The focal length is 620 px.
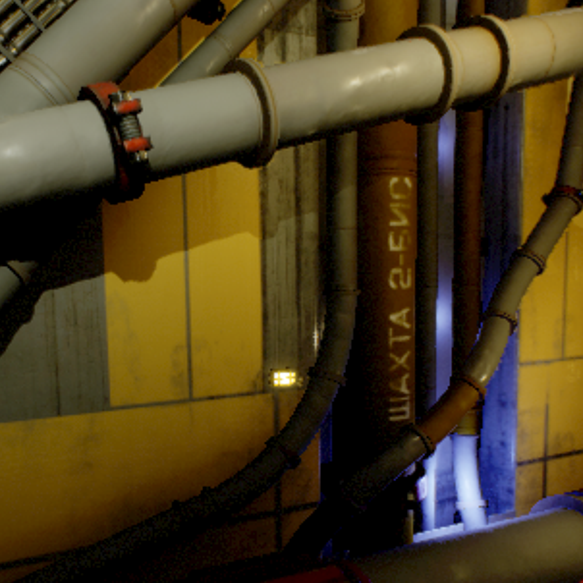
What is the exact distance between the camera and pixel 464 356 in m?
6.41

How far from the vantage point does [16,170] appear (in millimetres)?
3026

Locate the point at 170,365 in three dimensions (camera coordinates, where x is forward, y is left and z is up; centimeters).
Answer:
(472, 96, -59)

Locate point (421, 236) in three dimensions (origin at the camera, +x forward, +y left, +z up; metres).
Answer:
(6.11, -1.19, 0.49)

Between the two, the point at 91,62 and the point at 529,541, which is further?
the point at 529,541

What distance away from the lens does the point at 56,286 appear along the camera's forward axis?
14.0 ft

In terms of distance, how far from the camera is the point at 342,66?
4076 millimetres

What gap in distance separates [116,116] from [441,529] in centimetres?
505

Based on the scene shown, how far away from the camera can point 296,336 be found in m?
5.31

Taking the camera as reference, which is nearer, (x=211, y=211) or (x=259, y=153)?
(x=259, y=153)

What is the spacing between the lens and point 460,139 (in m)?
6.42

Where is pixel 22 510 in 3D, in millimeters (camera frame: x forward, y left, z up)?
(4119, 1944, -1583)

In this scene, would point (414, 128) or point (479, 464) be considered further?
point (479, 464)

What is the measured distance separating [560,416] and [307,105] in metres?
4.89

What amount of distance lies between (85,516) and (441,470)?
13.0 feet

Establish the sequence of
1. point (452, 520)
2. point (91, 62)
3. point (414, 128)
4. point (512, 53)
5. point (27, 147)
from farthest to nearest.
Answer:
point (452, 520), point (414, 128), point (512, 53), point (91, 62), point (27, 147)

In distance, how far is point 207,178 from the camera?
4.88 meters

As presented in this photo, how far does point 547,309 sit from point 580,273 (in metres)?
0.61

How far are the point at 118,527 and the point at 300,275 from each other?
8.31ft

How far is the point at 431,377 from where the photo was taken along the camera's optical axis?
6142 mm

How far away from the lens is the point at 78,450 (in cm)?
433

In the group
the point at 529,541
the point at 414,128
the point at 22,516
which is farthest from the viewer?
the point at 414,128

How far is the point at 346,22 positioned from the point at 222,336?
259 cm
